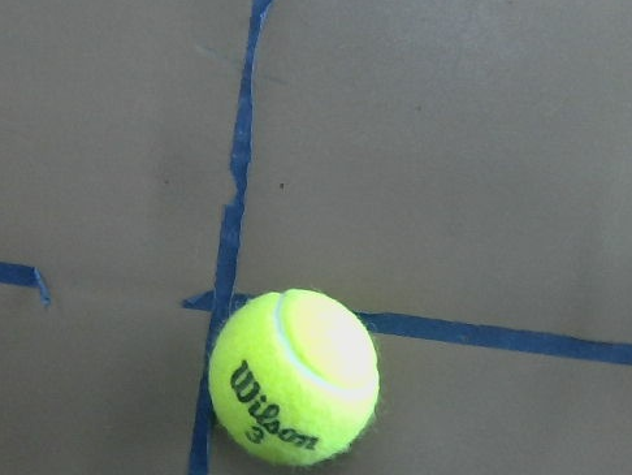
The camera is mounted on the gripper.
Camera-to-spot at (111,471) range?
287 millimeters
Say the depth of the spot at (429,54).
282 millimeters
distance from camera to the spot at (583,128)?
276 millimeters
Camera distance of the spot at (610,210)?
274 millimeters
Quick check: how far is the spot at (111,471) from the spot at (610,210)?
263 millimeters
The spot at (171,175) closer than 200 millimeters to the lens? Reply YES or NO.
NO
